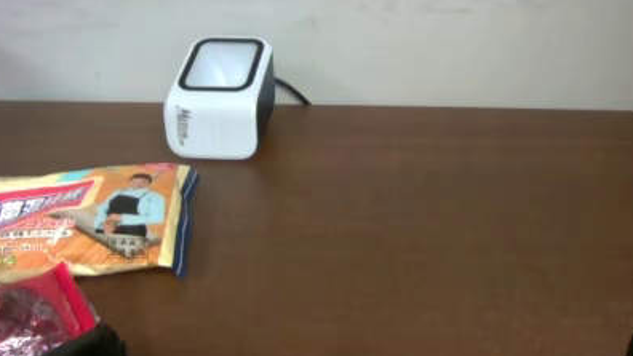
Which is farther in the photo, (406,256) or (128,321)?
(406,256)

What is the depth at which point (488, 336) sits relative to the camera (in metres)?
0.312

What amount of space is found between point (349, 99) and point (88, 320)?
400 millimetres

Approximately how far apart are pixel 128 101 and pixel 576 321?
0.563 meters

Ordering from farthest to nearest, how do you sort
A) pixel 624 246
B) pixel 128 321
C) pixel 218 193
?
pixel 218 193 > pixel 624 246 > pixel 128 321

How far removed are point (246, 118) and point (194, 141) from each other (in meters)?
0.059

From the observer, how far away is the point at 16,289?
0.311 metres

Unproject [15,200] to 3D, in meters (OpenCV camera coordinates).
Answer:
(-0.223, 0.016, 0.411)

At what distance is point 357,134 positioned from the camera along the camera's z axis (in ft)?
1.834

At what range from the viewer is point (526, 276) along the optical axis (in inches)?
13.95

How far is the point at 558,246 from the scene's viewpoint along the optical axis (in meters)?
0.380

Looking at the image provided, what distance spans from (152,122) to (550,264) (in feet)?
1.477

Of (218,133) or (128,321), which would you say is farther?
(218,133)

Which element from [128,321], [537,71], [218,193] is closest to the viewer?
[128,321]

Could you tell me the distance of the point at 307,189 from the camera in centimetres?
47.0

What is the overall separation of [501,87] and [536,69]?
44 mm

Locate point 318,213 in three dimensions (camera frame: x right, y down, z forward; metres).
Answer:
(0.003, 0.029, 0.436)

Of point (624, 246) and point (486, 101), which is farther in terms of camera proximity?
point (486, 101)

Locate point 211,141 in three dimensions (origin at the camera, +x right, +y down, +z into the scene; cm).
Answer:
(-9.9, -3.6, 51.2)

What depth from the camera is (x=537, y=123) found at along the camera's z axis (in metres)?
0.568

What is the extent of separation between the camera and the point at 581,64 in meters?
0.569

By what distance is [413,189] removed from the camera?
46.0cm

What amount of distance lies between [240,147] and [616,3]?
431mm
